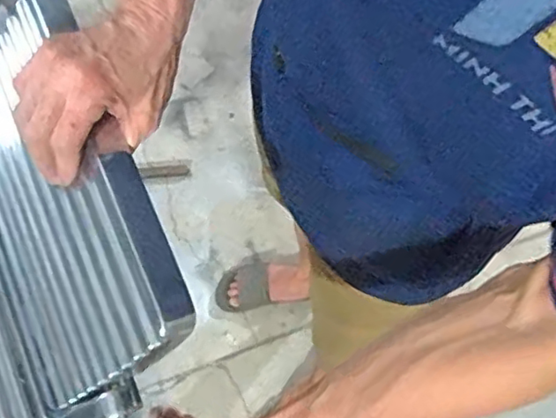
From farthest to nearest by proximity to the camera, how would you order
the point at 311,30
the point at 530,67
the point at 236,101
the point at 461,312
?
the point at 236,101
the point at 461,312
the point at 311,30
the point at 530,67

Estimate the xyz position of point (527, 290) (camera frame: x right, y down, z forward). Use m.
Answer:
(0.143, 0.049, 0.365)

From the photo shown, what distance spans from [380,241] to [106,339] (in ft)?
0.853

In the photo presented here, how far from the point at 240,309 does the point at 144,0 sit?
1060 millimetres

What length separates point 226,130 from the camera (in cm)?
157.4

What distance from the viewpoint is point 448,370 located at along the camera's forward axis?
38.8 cm

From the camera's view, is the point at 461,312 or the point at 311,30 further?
the point at 461,312

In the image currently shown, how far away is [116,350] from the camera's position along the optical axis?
0.434 meters

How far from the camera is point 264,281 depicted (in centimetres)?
145.6

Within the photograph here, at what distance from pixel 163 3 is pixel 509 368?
0.329m

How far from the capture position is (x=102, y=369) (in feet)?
1.468

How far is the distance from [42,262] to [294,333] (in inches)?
39.84

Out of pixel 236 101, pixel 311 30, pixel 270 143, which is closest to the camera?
pixel 311 30

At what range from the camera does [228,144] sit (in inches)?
61.39

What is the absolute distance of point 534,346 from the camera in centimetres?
36.2

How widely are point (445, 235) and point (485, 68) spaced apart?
0.859 feet

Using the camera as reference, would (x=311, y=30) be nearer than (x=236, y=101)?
Yes

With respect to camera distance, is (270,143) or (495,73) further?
(270,143)

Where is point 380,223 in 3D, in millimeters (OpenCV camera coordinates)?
(87, 14, 536)

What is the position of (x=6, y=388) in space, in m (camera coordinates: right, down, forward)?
(-0.260, 0.172, 0.539)

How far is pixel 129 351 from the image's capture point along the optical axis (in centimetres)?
42.3

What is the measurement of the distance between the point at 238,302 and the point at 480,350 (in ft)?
3.524

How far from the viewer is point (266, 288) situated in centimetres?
146.2
